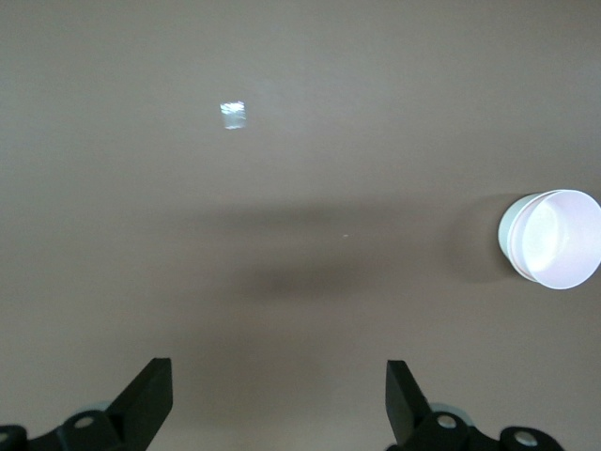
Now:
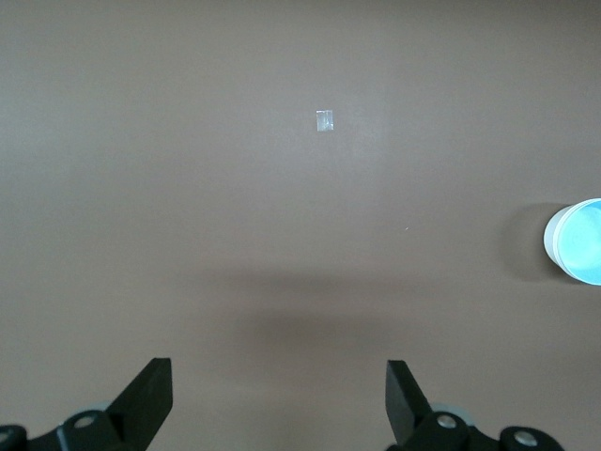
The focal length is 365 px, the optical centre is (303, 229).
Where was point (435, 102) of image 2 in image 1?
[367, 80]
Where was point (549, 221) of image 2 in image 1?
[505, 213]
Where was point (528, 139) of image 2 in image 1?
[479, 119]
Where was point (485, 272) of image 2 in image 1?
[434, 275]
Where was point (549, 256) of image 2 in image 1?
[504, 253]
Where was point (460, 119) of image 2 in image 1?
[399, 100]
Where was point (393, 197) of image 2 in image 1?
[326, 199]
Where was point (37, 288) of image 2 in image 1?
out of view
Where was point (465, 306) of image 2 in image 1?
[414, 314]
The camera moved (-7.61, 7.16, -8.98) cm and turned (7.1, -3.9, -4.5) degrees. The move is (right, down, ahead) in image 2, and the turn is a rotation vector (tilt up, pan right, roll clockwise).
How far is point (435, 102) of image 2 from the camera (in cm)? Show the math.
In image 1: (367, 80)
Lens distortion: small
With the camera's turn undone = (367, 80) rotated by (-7.1, 3.9, 4.5) degrees = (399, 135)
Parallax in x = 399 - 435 = -36 px
Pixels from centre = 399 - 303 = 96 px
Depth = (focal length × move right - pixels from centre × move ahead) / parallax = (365 × (-7.61) - 96 × (-8.98)) / (-36) = (-2777.65 - (-862.08)) / (-36) = -1915.57 / (-36) = 53.2 cm
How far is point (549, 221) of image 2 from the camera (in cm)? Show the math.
In image 1: (505, 213)
Lens distortion: small
With the camera's turn undone = (505, 213) rotated by (-7.1, 3.9, 4.5) degrees = (539, 276)
Parallax in y = 276 - 221 = 55 px
Pixels from centre = 276 - 229 = 47 px
Depth = (focal length × move down - pixels from centre × move ahead) / parallax = (365 × 7.16 - 47 × (-8.98)) / 55 = (2613.4 - (-422.06)) / 55 = 3035.46 / 55 = 55.2 cm
